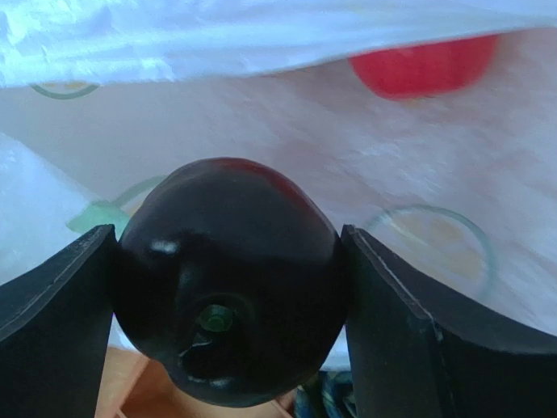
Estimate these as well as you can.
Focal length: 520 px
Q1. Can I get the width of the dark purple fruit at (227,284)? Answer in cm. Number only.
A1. 5.9

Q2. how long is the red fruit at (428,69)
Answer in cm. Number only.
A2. 6.1

